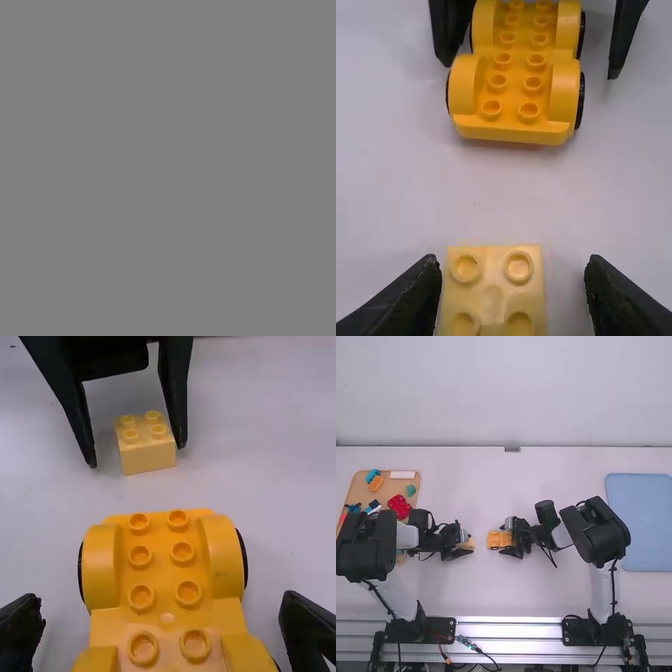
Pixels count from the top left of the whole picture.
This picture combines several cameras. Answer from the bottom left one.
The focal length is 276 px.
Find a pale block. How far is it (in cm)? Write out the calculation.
Position in the image: (146, 444)
Opposite edges: (118, 447), (172, 436)
Apparent size = √((172 − 118)² + (447 − 436)²) = 55 px
Physical size ≈ 3.1 cm
Distance = focal length × physical size ÷ apparent size = 276 × 3.1 ÷ 55 = 15.6 cm
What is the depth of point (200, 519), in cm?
10.6
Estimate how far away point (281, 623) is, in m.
0.093
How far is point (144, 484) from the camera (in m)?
0.162
